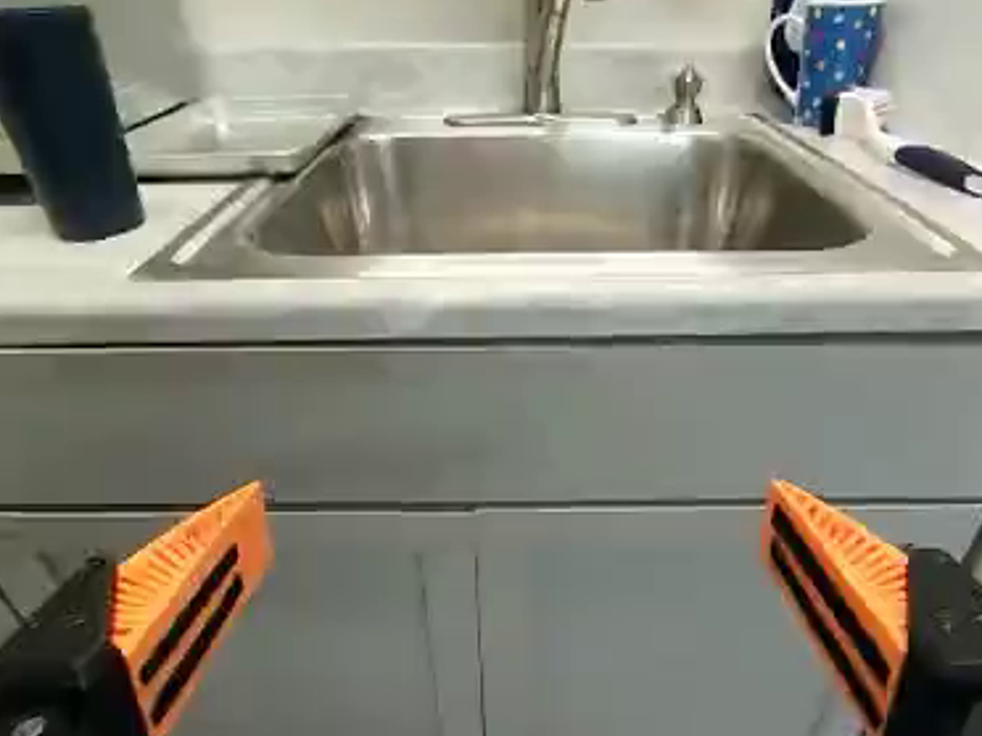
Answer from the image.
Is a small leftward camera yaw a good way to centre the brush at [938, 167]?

no

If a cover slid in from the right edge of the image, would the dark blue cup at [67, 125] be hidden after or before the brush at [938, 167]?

after

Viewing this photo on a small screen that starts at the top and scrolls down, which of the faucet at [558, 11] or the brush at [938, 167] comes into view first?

the faucet

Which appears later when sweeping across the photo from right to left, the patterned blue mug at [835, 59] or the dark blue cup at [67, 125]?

the dark blue cup

